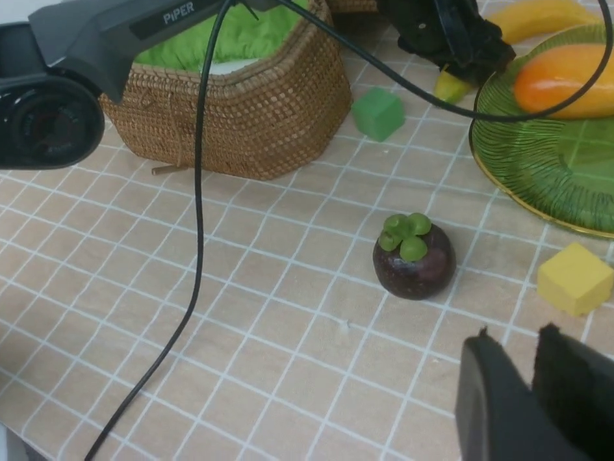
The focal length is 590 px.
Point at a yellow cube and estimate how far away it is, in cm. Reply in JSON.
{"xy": [575, 281], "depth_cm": 40.6}
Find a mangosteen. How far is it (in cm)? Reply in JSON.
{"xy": [413, 253], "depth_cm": 43.5}
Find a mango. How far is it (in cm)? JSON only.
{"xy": [557, 69], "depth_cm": 49.7}
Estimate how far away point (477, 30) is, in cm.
48.6
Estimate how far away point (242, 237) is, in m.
0.57
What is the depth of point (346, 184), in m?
0.57
